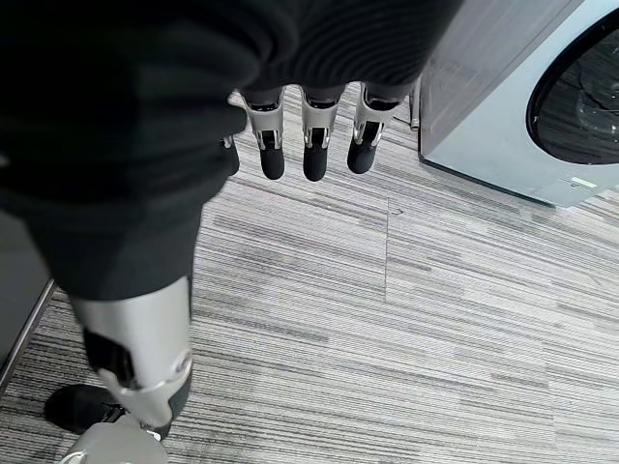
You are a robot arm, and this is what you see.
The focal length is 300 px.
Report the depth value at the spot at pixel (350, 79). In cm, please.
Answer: 9.1 cm
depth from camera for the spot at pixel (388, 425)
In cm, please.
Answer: 58.4 cm
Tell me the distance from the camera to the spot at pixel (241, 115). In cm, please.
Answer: 6.3 cm
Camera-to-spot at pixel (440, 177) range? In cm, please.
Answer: 89.2 cm
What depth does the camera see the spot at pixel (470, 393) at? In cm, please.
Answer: 65.4 cm
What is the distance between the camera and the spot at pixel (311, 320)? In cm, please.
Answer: 62.4 cm
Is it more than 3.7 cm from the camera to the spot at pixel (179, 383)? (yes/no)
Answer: yes
